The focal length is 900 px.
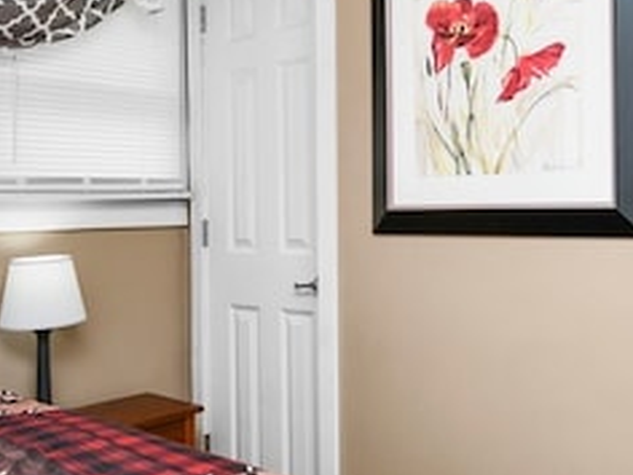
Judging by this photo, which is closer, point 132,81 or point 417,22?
point 417,22

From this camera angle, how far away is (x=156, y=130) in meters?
3.32

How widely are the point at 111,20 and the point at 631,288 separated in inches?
80.8

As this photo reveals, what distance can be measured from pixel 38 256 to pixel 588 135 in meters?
1.80

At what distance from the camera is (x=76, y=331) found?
313cm

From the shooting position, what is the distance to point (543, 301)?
213 cm

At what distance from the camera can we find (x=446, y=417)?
234 cm

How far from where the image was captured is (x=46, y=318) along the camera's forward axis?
274 cm

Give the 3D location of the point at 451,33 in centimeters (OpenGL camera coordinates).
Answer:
(35, 51, -231)

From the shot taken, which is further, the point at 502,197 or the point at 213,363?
the point at 213,363

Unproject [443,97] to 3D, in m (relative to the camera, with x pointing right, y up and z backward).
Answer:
(0.33, 0.35, -2.33)

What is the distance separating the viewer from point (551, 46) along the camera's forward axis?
211cm

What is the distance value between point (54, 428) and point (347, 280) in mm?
1000

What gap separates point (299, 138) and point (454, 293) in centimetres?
91

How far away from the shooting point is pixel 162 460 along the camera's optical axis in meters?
1.67

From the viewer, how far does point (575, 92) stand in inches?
81.3

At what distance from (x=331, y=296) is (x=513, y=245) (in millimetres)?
655

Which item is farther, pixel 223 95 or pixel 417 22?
pixel 223 95

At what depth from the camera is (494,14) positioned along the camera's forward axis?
7.29ft

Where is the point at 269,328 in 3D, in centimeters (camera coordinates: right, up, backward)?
(-16, -32, -311)

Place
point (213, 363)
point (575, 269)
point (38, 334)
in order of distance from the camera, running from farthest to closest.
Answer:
point (213, 363) → point (38, 334) → point (575, 269)

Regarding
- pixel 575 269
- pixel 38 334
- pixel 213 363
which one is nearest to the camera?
pixel 575 269

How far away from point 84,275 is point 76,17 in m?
0.84
